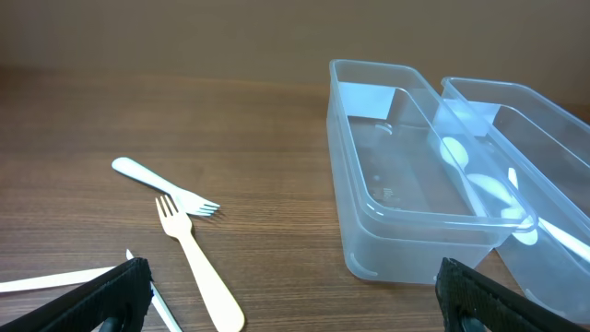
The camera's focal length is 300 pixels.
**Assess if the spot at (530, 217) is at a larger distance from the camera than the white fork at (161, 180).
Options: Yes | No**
No

